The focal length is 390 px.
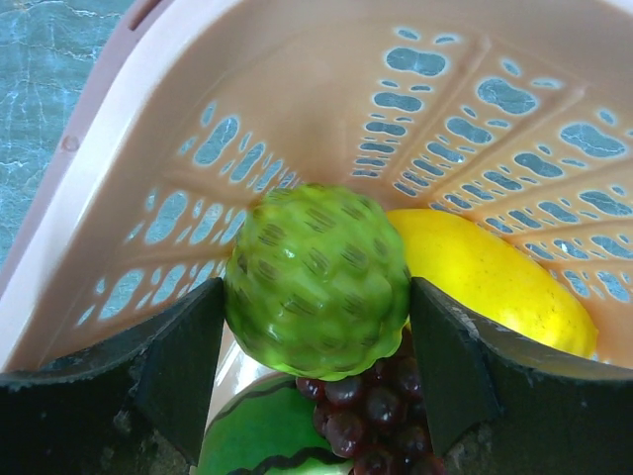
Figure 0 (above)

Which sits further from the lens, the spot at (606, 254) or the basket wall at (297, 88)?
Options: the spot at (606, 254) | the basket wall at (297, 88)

the spot at (606, 254)

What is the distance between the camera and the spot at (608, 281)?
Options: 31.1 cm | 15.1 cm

15.1 cm

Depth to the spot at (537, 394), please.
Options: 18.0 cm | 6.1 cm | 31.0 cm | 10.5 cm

6.1 cm

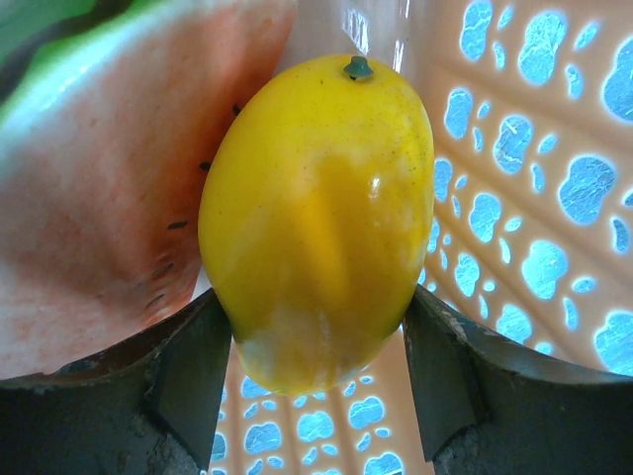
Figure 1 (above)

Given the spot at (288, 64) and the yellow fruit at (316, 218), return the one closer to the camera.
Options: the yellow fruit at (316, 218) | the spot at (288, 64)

the yellow fruit at (316, 218)

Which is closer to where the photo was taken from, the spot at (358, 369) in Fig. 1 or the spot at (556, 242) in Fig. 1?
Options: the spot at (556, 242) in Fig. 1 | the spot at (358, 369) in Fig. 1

the spot at (556, 242) in Fig. 1

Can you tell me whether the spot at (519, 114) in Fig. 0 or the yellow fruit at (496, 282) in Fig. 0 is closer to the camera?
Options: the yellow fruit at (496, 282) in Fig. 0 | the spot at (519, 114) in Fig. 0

the spot at (519, 114) in Fig. 0

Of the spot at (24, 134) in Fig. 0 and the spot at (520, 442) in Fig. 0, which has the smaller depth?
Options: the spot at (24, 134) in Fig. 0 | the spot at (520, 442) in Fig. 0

the spot at (520, 442) in Fig. 0

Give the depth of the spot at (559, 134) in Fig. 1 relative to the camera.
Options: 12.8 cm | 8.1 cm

8.1 cm

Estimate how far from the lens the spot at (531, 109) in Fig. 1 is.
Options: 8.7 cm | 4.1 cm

8.7 cm

